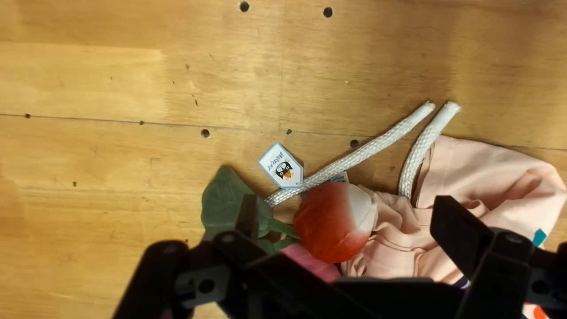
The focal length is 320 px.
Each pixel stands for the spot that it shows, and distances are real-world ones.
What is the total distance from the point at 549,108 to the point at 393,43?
166mm

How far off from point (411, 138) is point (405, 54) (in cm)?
8.4

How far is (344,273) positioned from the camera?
354 mm

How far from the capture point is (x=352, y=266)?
1.113 ft

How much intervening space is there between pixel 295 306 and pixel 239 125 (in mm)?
279

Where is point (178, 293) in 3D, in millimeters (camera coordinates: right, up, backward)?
(-31, -39, -95)

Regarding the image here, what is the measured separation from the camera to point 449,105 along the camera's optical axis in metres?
0.32

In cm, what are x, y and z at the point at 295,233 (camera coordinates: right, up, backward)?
(1.1, -7.8, -35.1)

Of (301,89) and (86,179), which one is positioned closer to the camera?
(301,89)

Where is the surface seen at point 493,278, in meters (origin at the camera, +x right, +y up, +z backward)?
(0.056, -0.032, -0.087)

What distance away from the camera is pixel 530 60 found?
306 mm

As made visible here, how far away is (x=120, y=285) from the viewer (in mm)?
410

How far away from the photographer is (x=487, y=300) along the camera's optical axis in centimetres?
7.8

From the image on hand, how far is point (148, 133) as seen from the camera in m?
0.35

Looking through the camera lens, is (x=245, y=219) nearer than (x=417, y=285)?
No

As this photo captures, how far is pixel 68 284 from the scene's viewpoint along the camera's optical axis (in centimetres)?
41.4

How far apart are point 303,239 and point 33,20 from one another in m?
0.35

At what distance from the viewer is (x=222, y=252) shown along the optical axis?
0.351 feet

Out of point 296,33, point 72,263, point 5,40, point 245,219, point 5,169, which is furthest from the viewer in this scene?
point 72,263

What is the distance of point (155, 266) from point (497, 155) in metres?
0.34

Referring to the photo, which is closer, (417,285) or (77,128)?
(417,285)

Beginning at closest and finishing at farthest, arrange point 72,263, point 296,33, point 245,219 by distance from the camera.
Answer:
1. point 245,219
2. point 296,33
3. point 72,263

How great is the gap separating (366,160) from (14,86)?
1.258 feet
